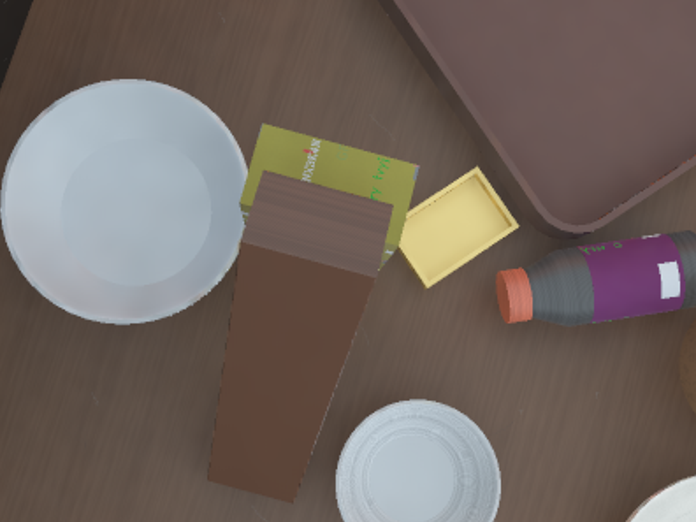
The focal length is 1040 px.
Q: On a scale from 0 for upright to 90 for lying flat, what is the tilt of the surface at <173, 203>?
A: 90°.
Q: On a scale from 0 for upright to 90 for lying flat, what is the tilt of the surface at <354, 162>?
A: 90°.
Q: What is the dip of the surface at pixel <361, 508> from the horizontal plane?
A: 53°.
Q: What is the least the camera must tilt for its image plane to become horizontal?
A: 8°.
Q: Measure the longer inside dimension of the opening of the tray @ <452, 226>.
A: 60 millimetres.
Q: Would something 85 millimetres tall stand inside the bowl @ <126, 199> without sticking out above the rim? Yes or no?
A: No.
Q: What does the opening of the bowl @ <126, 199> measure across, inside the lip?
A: 132 millimetres.
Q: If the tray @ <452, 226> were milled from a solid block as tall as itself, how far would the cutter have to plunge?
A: 8 millimetres.
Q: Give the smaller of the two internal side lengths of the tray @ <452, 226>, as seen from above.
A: 38 millimetres.
